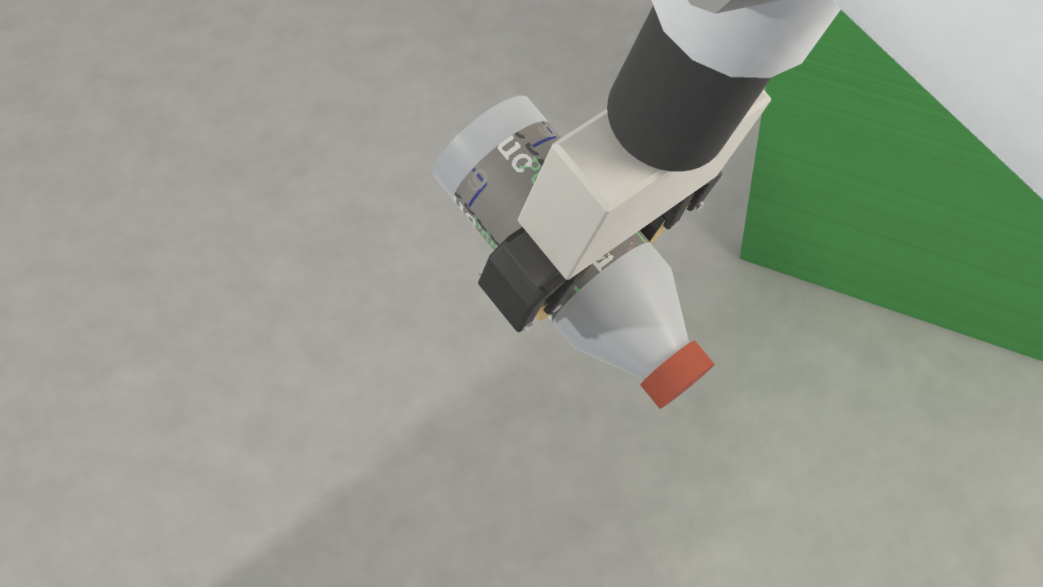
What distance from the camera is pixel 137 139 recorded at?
222.5 centimetres

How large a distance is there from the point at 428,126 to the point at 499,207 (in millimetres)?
1678

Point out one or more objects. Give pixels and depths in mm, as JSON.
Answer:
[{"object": "bottle", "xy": [615, 288], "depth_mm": 572}]

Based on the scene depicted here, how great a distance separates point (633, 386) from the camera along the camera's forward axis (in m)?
1.87

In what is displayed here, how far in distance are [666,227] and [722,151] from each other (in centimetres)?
7.6

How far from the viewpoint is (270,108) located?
89.61 inches

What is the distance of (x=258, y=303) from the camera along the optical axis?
197.6 centimetres

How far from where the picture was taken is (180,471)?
5.821 ft

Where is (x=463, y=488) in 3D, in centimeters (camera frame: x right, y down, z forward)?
(-7.3, 24.4, 175.4)

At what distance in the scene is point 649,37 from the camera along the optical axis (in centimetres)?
43.7

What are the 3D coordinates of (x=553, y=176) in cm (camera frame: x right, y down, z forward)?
(1.1, -4.1, 49.0)

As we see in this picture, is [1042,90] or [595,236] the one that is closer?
[1042,90]

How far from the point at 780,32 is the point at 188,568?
1.43m

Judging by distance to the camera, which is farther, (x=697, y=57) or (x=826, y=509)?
(x=826, y=509)

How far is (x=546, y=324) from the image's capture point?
6.382 feet

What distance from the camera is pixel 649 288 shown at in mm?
576

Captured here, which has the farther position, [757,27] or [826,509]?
[826,509]

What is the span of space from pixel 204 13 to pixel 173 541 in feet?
3.63
